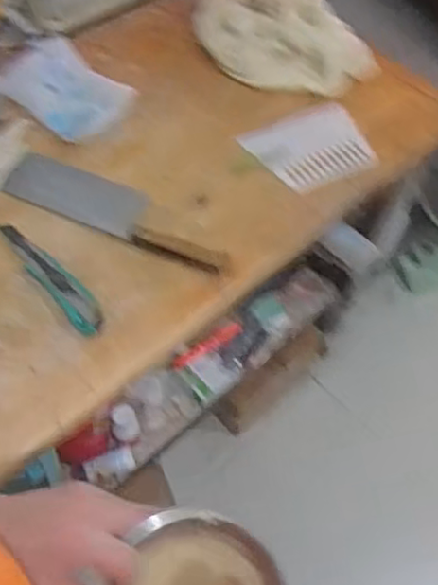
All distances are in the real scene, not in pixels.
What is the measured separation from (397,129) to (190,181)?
317 millimetres

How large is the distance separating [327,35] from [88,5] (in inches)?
13.65

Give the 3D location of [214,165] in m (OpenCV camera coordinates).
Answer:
(-0.005, -0.163, 0.855)

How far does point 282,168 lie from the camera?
33.12 inches

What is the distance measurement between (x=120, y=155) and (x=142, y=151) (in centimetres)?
2.9

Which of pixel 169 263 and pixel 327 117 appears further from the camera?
pixel 327 117

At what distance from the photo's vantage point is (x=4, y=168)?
816 millimetres

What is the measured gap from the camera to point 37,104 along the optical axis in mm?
884

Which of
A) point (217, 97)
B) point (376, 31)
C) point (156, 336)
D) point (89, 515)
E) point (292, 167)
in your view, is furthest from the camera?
point (376, 31)

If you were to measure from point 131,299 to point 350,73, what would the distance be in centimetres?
48.2

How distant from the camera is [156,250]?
755 millimetres

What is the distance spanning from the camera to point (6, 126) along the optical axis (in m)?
0.866

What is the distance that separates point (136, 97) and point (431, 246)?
0.974 m

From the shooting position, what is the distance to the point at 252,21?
970 mm

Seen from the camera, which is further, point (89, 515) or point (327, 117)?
point (327, 117)

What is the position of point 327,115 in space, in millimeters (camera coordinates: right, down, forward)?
(150, -239, 902)

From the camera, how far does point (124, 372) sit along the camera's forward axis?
677 millimetres

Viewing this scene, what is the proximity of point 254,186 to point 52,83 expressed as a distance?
30.8 cm

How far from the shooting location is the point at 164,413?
3.745 ft

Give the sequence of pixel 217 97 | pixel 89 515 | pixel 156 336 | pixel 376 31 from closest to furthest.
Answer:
pixel 89 515 → pixel 156 336 → pixel 217 97 → pixel 376 31

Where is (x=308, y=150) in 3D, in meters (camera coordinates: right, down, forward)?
(0.118, -0.183, 0.853)

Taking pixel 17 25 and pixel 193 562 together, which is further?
pixel 17 25

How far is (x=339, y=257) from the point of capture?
116.6 centimetres
